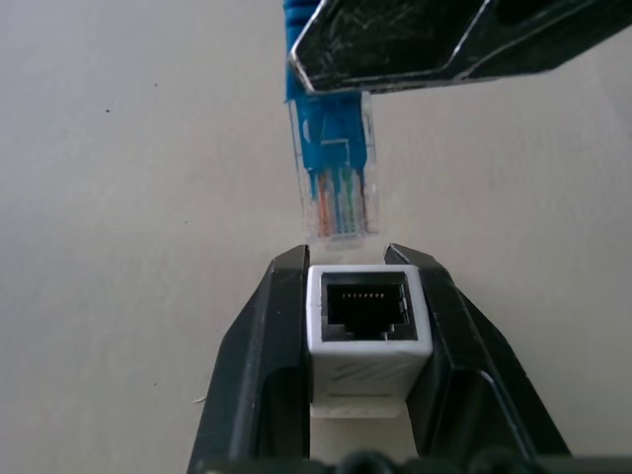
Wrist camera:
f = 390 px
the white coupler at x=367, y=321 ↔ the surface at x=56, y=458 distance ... 7.4 cm
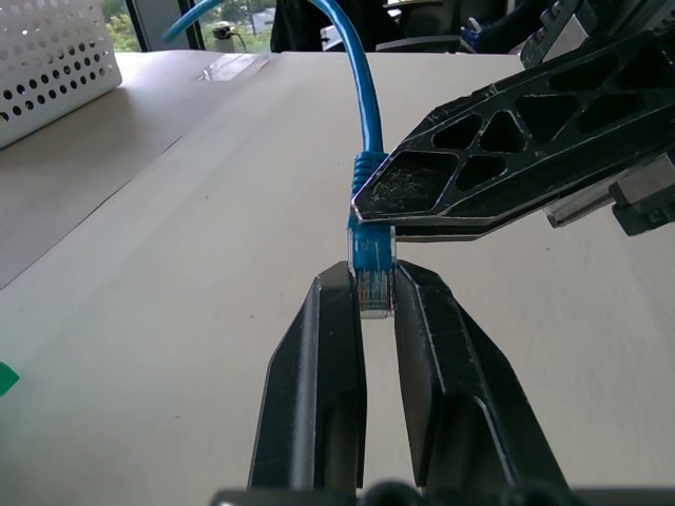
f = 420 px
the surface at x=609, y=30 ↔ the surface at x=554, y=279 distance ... 12.7 cm
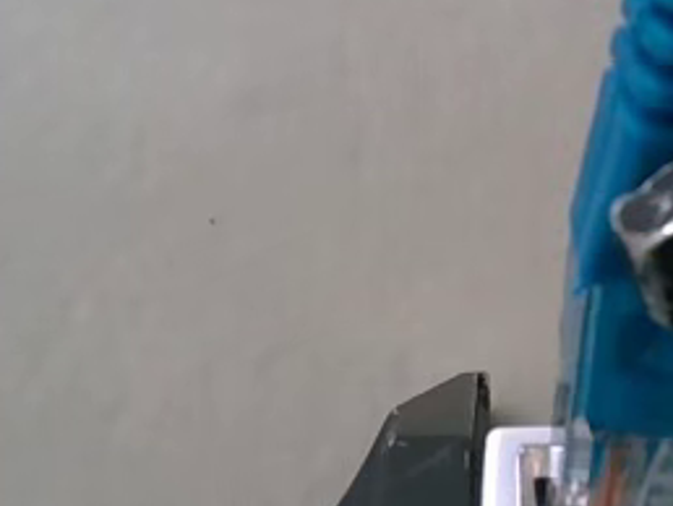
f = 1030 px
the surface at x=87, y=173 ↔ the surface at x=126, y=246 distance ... 1.0 cm
